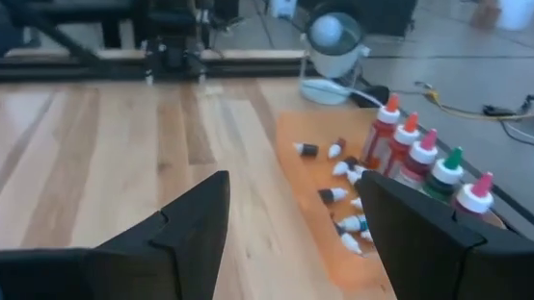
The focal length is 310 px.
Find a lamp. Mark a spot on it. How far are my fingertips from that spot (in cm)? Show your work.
Where the fingertips would meet: pixel (296, 181), depth ≈ 10.9 cm
Lamp: pixel (333, 37), depth ≈ 57.6 cm
Forward = object depth − fingertip depth = 57.6 − 10.9 = 46.7 cm
Right of the fingertips ≈ 11.2 cm
Down from the fingertips ≈ -18.7 cm
Distance = √(forward² + right² + down²) = √(46.7² + 11.2² + (-18.7)²) = 51.5 cm
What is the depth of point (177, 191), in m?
0.404
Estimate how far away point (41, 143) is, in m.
0.452
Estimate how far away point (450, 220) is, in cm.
6.8
